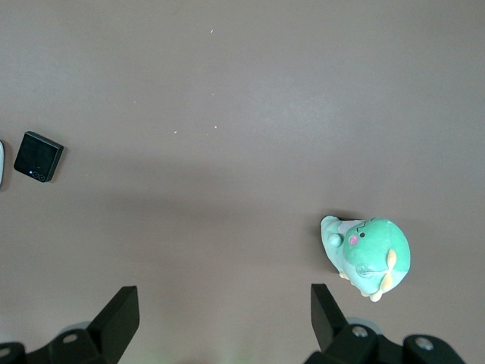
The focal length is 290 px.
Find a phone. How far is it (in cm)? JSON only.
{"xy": [38, 156], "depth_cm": 58.3}
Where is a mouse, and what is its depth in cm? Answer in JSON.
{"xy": [1, 163], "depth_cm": 59.1}
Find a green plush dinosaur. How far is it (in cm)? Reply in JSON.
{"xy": [369, 254], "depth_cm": 45.5}
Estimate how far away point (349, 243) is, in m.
0.48
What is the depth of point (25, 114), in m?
0.58
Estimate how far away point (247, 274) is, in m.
0.64
